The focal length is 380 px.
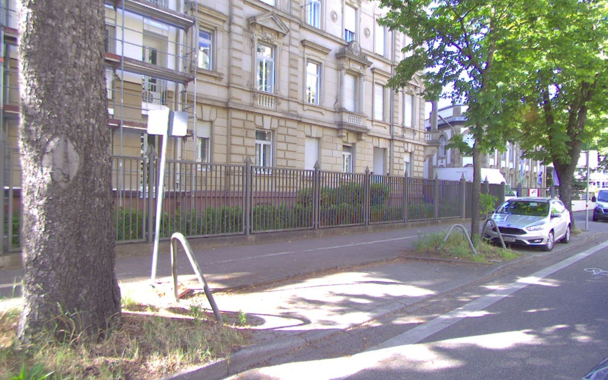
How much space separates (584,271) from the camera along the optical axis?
796 cm

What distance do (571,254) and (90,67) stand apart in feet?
38.8

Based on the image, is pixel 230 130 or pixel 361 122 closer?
pixel 230 130

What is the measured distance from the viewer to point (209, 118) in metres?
15.5

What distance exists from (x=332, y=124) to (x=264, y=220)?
1098 centimetres

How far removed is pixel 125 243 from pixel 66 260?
114cm

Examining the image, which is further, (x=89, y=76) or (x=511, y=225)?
(x=511, y=225)

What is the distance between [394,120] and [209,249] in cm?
1899

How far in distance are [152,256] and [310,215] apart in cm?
515

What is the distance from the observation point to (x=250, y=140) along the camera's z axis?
54.7 feet

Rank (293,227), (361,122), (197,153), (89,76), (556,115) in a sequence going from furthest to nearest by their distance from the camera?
(361,122), (556,115), (197,153), (293,227), (89,76)

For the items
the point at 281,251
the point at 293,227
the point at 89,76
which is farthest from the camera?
the point at 293,227

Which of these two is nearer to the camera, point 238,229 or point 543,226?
point 238,229

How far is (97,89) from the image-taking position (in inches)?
122

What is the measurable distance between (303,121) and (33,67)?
16634 millimetres

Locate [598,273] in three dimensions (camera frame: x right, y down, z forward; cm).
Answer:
(587, 160, 782)

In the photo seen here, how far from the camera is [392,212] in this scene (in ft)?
48.8

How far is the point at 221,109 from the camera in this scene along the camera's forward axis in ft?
52.0

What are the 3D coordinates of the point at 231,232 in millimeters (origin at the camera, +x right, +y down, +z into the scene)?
(-2123, 1185, 11001)

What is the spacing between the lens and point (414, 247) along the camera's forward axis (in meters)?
10.1

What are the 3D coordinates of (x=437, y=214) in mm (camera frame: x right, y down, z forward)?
(5811, 1041, 16816)

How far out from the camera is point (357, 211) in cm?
1305

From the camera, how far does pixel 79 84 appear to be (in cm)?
299
